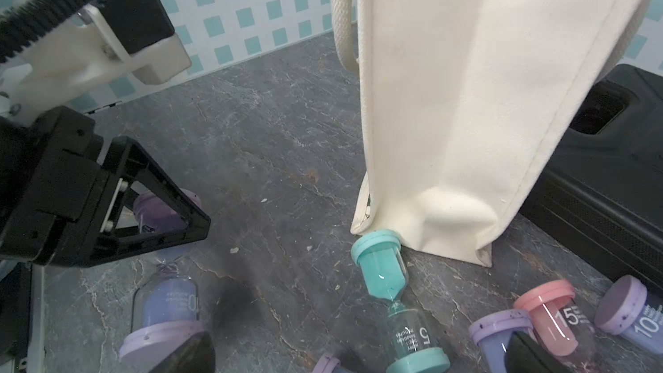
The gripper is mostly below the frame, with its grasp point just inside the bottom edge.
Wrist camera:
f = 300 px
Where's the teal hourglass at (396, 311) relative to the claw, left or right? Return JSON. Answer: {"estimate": "right"}
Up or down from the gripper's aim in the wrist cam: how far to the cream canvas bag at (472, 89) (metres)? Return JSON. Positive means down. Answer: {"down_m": -0.056}
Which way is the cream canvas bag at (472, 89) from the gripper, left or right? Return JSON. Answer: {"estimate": "right"}
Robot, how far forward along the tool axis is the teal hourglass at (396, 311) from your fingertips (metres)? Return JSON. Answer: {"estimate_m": 0.096}
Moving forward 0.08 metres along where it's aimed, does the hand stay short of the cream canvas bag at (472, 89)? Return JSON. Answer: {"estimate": true}
